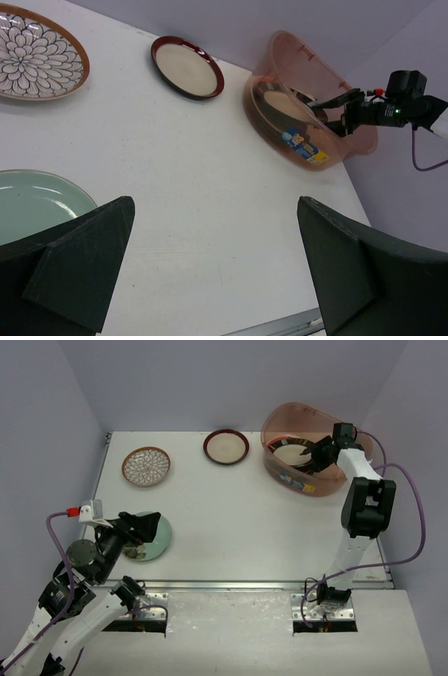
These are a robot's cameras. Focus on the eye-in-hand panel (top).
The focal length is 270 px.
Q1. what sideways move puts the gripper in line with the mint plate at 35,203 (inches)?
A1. 9.9 inches to the left or so.

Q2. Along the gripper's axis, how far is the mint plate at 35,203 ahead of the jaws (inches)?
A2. Approx. 4.6 inches.

